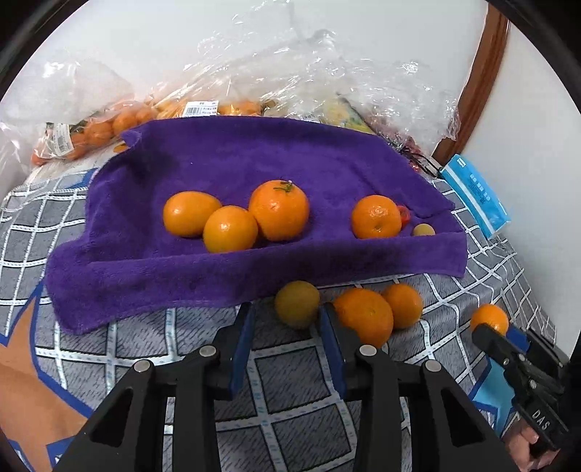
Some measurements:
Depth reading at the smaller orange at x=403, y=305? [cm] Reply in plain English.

It's 13.0 centimeters away.

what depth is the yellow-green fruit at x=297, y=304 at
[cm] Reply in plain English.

Looks like 11.4 centimeters.

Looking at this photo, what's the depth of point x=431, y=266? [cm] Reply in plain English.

Depth: 18.0 centimeters.

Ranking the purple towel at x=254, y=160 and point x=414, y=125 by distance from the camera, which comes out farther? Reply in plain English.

point x=414, y=125

